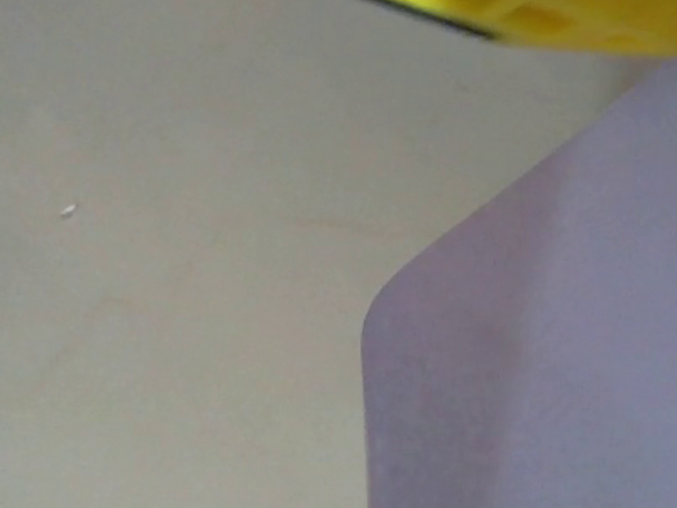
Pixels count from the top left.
When the spot at <190, 254> and the spot at <569, 178> are compared by camera distance, the farther is the spot at <190, 254>.
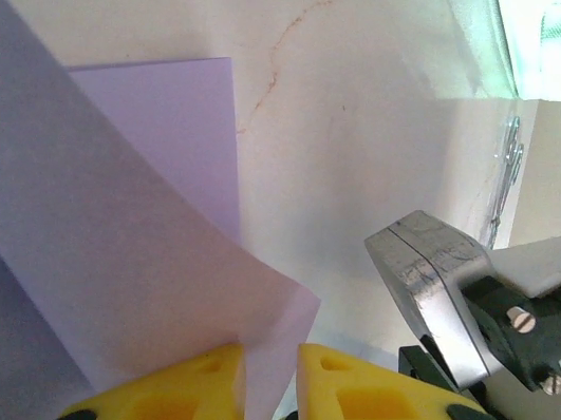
When the spot at <548, 309> and the spot at <172, 309> are compared by camera distance, the farther is the spot at <548, 309>.
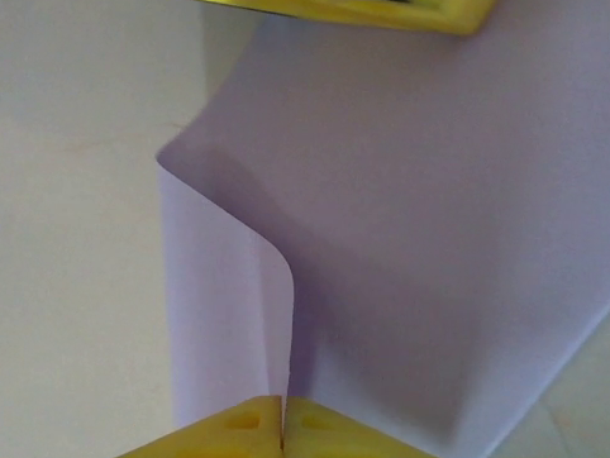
When the spot at <141, 415> and the spot at <434, 201> are compared by camera distance, the farther is the spot at <141, 415>.
